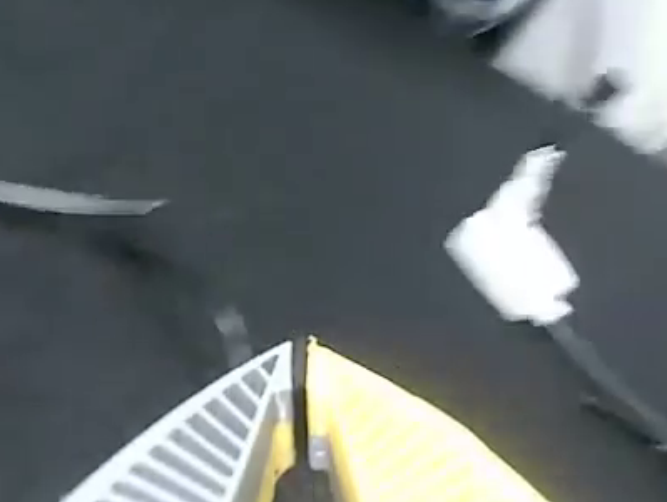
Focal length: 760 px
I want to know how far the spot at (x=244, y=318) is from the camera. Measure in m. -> About 0.273 m.
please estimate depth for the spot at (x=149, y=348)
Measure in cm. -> About 25.1 cm.
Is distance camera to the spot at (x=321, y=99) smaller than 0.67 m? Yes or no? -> Yes.
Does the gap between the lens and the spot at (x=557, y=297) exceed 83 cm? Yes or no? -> No.
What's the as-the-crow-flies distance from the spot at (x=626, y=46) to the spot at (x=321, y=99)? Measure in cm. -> About 132.6 cm.
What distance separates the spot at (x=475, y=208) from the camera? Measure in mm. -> About 369 mm.
